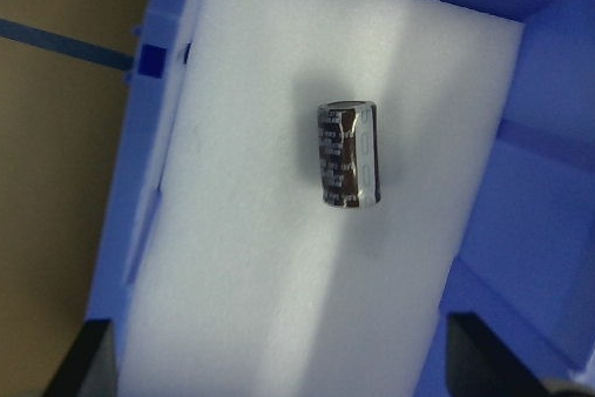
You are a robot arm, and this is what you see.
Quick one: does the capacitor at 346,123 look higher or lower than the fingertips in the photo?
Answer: higher
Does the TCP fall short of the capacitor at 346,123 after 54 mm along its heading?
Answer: yes
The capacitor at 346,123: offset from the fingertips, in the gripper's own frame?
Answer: right by 44 mm / up by 49 mm / forward by 124 mm
